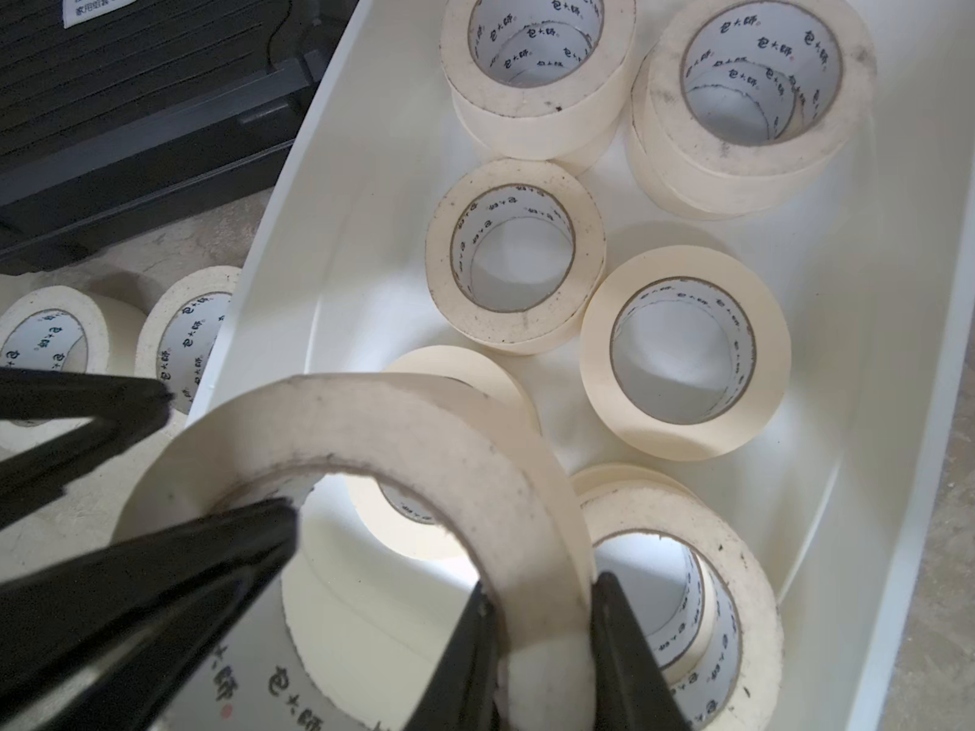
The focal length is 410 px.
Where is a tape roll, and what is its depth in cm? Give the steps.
Position in the image: (690, 275)
Endpoints: (685, 245), (685, 460)
Size in the image = 460 − 245 = 215 px
Actual size ≈ 11.6 cm
Distance = focal length × actual size / size in the image = 410 × 11.6 / 215 = 22.1 cm
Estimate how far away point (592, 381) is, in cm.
23.7
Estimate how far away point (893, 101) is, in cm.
24.3
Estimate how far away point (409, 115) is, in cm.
28.5
